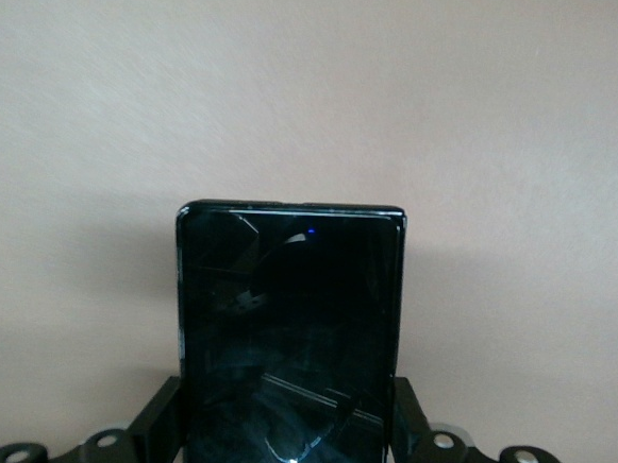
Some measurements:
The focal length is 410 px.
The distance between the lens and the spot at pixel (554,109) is 20.9 cm.
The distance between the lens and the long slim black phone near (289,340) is 13.6 cm.
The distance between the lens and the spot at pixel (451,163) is 20.2 cm.
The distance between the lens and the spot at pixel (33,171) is 17.0 cm.
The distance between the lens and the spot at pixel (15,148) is 16.8 cm.
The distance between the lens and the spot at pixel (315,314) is 13.4 cm.
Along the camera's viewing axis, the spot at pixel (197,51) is 17.6 cm out.
